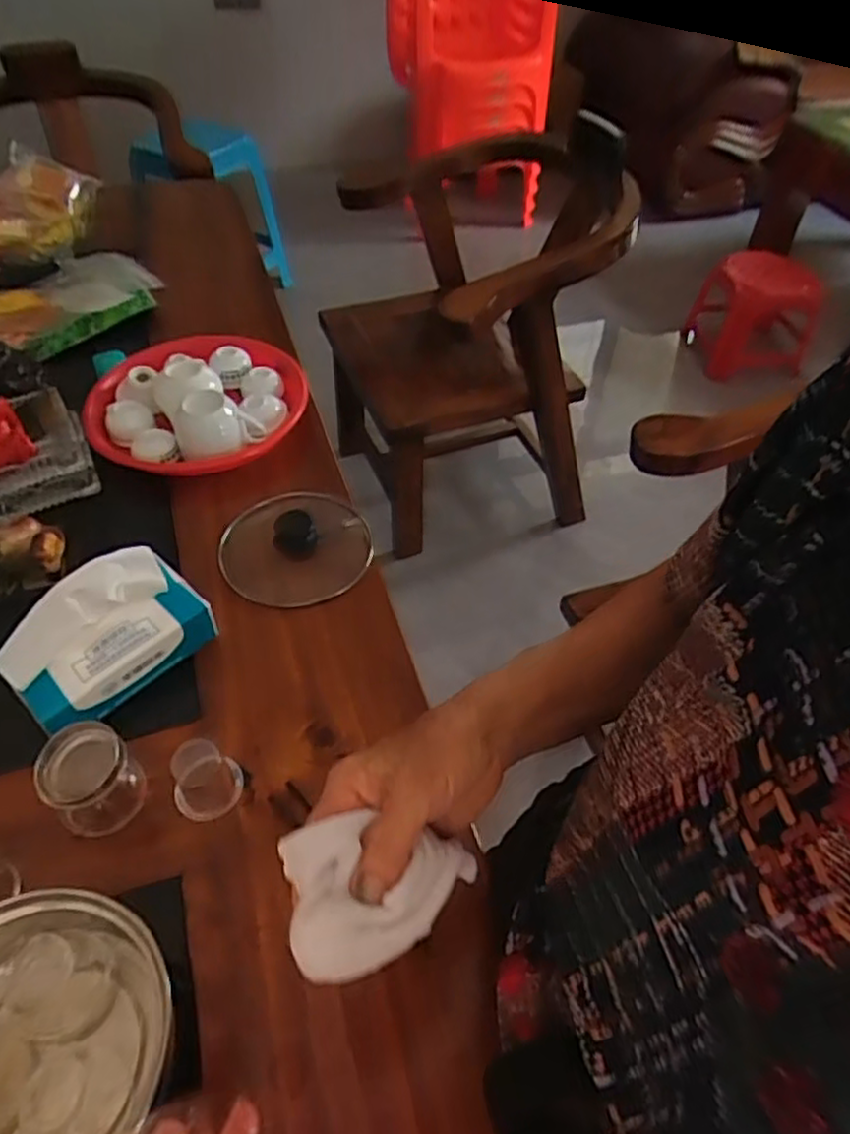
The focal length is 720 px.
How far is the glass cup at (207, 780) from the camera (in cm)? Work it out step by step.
Opposite edges: (205, 738), (205, 822)
True size ≈ 6.4 cm
Size in the image = 822 - 738 = 84 px
Depth = focal length · true size / size in the image = 720 · 6.4 / 84 = 54.9 cm
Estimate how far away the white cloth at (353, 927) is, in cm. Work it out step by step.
Opposite edges: (283, 875), (477, 875)
True size ≈ 8.9 cm
Size in the image = 477 - 283 = 194 px
Depth = focal length · true size / size in the image = 720 · 8.9 / 194 = 33.0 cm
